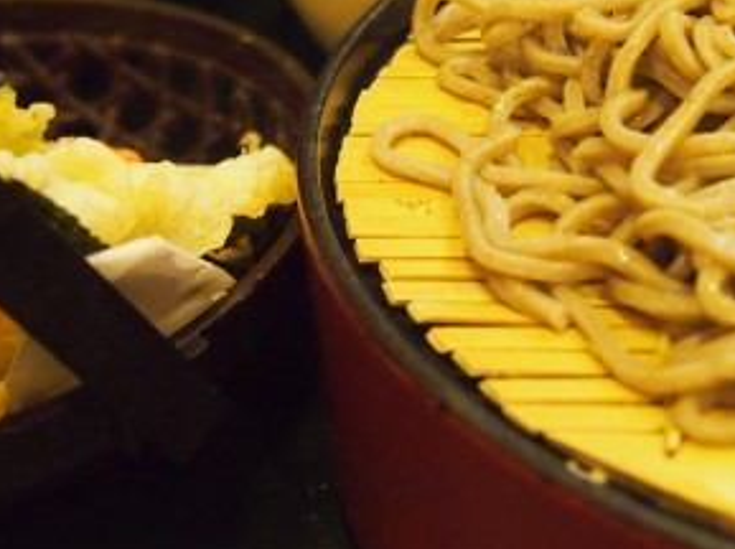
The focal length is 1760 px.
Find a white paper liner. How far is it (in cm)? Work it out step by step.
Pixel: (143, 288)
Edge pixels: (6, 392), (199, 257)
Apparent size = √((199 − 6)² + (392 − 257)²) = 236 px
Physical size ≈ 3.9 cm
Depth = focal length × physical size / apparent size = 1760 × 3.9 / 236 = 29.1 cm
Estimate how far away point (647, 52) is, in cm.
31.3
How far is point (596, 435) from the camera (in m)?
0.254
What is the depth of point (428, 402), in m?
0.257
